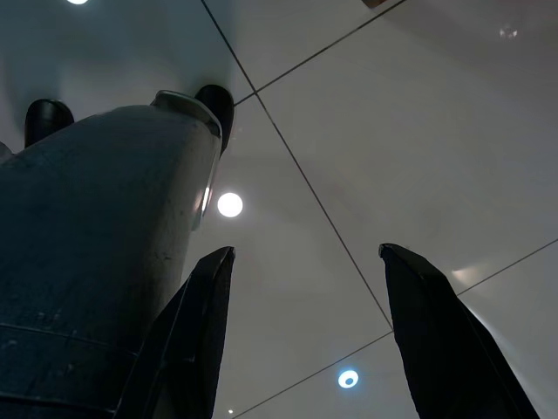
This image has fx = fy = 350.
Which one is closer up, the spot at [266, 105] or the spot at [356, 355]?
The spot at [266, 105].
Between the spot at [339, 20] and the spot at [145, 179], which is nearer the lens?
The spot at [145, 179].
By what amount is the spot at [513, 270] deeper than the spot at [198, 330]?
0.713m.
